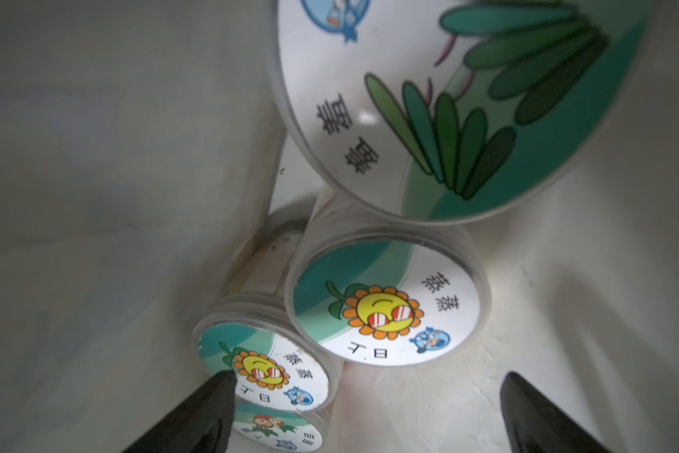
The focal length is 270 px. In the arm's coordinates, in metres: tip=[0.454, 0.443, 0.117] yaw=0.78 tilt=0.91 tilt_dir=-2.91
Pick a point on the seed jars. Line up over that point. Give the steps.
Seed jars: at (386, 302)
Where the gripper would land: (430, 355)
Gap right in the image ≈ -0.004 m
Gap up in the image ≈ 0.026 m
Image right, in the arm's axes = (cos(yaw), sin(yaw)) = (cos(0.78), sin(0.78)) = (0.711, 0.703)
Image up, in the arm's axes = (-sin(yaw), cos(yaw)) = (-0.703, 0.711)
Move = gap right × image right + gap up × image up = -0.004 × (0.711, 0.703) + 0.026 × (-0.703, 0.711) = (-0.021, 0.016) m
Goal = tip + move = (0.454, 0.443) + (-0.021, 0.016) = (0.433, 0.459) m
Distance to move = √((-0.021)² + 0.016²) = 0.026 m
Already lined up (within 0.02 m)? 0.026 ≥ 0.02, so no
